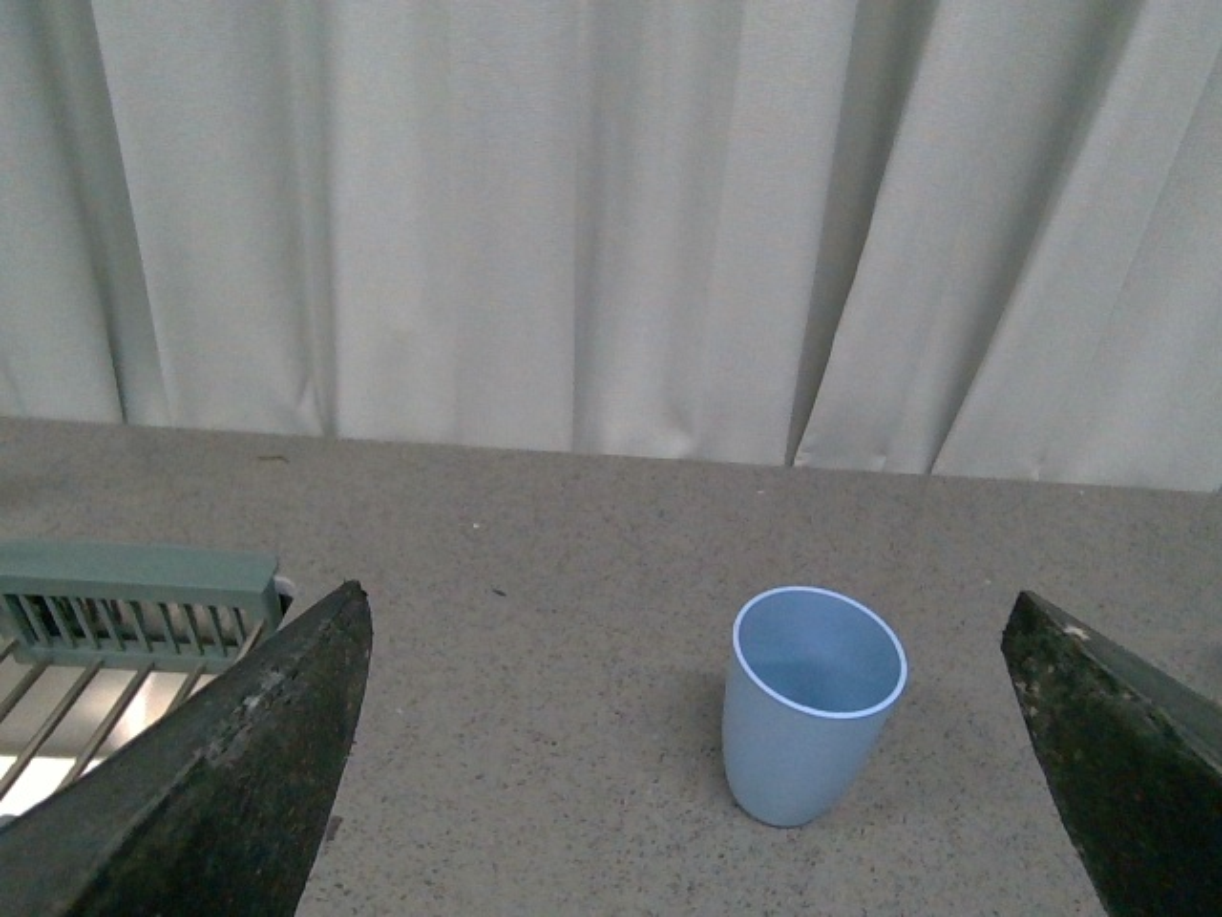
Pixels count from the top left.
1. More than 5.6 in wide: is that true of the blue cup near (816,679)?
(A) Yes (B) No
B
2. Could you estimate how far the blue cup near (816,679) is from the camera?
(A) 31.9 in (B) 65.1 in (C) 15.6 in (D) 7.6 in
C
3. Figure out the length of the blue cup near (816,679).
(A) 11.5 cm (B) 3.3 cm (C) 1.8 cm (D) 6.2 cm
A
